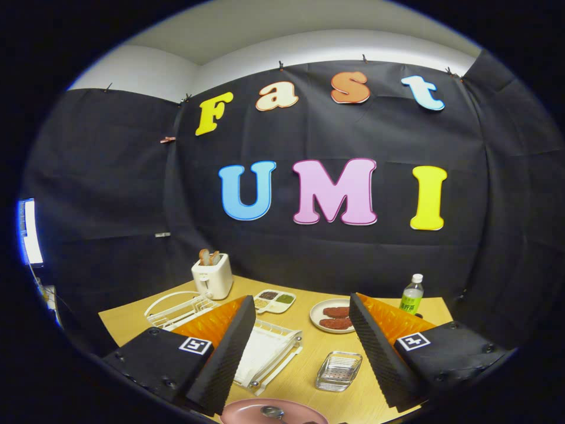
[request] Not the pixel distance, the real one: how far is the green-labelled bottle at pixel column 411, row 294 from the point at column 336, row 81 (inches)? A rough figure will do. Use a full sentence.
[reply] Measured point to point, the green-labelled bottle at pixel column 411, row 294 and the point at column 336, row 81 are 40 in apart.
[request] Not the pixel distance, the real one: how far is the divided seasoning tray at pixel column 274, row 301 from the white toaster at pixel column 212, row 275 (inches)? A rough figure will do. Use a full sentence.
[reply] Measured point to point, the divided seasoning tray at pixel column 274, row 301 and the white toaster at pixel column 212, row 275 are 10 in apart.
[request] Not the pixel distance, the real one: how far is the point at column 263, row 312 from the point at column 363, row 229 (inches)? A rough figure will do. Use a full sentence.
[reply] Measured point to point, the point at column 263, row 312 and the point at column 363, row 229 are 20 in apart.
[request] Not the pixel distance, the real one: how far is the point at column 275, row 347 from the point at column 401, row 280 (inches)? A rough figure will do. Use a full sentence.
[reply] Measured point to point, the point at column 275, row 347 and the point at column 401, row 280 are 23 in apart.
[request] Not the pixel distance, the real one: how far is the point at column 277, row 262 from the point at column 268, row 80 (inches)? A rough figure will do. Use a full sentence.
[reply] Measured point to point, the point at column 277, row 262 and the point at column 268, row 80 are 43 in apart.
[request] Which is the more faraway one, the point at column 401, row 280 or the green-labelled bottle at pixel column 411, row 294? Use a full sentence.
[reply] Depth comparison of the point at column 401, row 280 and the green-labelled bottle at pixel column 411, row 294: the farther is the point at column 401, row 280.
